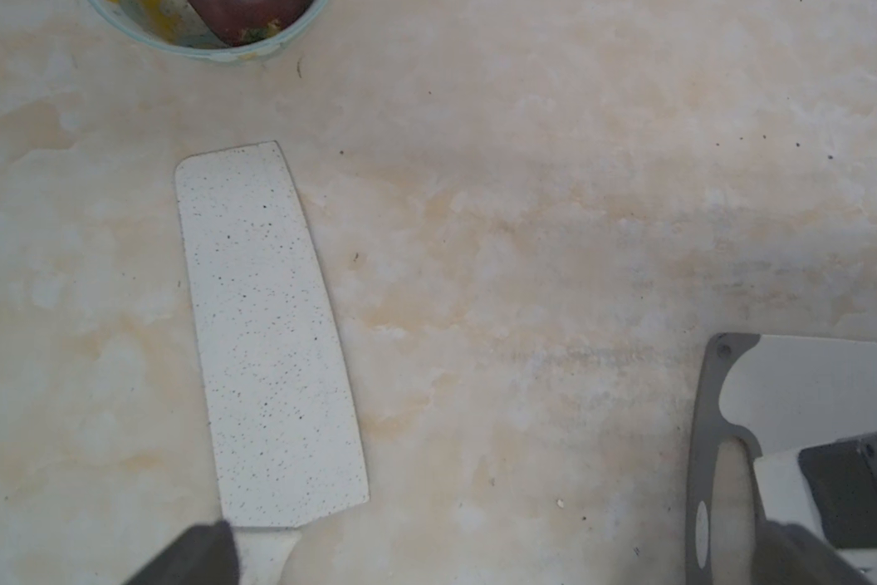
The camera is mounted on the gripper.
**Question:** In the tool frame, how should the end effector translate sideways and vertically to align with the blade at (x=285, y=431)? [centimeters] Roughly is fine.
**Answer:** Go 9 cm to the left and 12 cm down.

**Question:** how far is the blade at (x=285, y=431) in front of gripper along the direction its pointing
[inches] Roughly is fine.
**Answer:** 5 in forward.

